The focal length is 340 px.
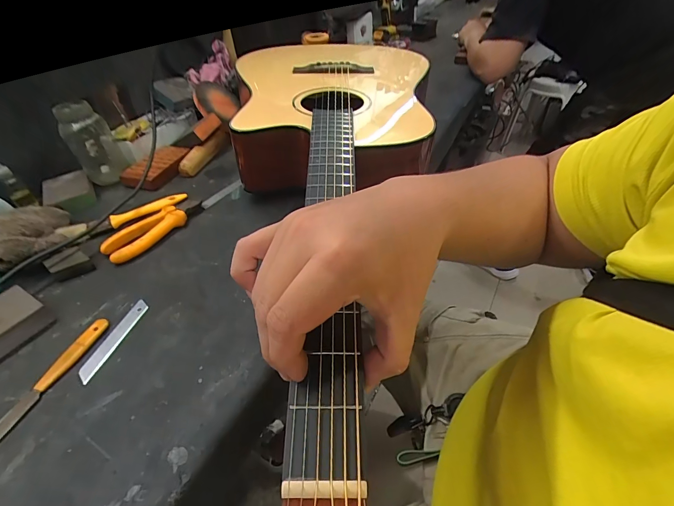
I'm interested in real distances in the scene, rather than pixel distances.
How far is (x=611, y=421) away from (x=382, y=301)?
14.0 cm

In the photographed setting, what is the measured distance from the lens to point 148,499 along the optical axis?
10.42 inches

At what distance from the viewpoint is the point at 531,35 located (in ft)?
2.621

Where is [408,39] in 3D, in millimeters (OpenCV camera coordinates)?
(232, -696, 1110)

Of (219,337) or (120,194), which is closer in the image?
(219,337)

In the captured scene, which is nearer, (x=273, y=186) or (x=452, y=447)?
(x=452, y=447)

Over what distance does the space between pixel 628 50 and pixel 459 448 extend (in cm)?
84.2

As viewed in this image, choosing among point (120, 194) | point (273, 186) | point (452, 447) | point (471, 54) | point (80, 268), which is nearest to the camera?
point (452, 447)

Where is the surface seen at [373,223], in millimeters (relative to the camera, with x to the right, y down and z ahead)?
(21, -17, 193)

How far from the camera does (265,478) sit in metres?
0.881

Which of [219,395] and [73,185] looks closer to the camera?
[219,395]

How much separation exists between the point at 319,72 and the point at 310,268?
556mm

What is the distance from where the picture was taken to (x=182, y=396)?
12.90 inches

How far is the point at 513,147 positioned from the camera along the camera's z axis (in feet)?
6.289

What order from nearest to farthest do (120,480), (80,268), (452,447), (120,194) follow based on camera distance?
(120,480)
(452,447)
(80,268)
(120,194)

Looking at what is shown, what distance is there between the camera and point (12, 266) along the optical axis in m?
0.435

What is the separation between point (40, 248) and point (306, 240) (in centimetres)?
46.8

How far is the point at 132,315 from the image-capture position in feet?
1.322

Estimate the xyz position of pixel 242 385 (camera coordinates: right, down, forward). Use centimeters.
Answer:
(-9.2, 12.9, 33.2)

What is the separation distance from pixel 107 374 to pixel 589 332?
16.66 inches

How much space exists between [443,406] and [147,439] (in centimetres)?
36.2

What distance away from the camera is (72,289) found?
0.444 metres

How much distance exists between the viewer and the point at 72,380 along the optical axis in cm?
34.6
